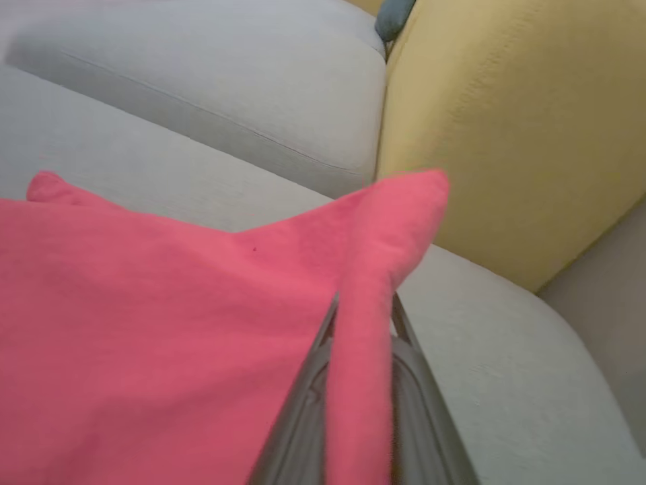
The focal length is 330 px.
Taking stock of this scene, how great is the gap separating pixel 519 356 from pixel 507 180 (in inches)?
9.18

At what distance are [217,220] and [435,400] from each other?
22.8 cm

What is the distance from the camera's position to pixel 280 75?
0.614 meters

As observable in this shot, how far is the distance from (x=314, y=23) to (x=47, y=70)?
33.72 inches

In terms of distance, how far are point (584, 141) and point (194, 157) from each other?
425 mm

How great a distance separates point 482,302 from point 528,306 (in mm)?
91

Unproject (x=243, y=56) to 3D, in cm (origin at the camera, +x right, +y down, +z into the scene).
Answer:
(-13.3, -31.2, 60.2)

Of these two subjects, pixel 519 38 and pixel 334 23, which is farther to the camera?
pixel 334 23

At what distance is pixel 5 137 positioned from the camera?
0.253 meters

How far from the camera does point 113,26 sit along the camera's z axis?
21.15 inches

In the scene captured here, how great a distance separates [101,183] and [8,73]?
7.89 inches

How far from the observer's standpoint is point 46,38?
49.0cm

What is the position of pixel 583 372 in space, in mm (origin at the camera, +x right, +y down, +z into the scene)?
(269, 134, 303)

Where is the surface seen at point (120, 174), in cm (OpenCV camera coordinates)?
(-14.7, -4.9, 26.3)

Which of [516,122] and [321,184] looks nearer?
[516,122]

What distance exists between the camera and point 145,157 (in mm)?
295

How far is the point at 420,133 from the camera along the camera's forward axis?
0.450m

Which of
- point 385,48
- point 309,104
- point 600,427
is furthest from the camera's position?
point 385,48

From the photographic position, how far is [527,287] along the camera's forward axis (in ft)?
1.643

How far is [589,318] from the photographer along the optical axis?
42.0 centimetres

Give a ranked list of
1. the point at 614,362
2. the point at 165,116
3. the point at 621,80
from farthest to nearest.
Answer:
the point at 165,116 > the point at 614,362 > the point at 621,80

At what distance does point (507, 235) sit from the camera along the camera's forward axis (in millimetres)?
450

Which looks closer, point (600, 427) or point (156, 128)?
point (600, 427)
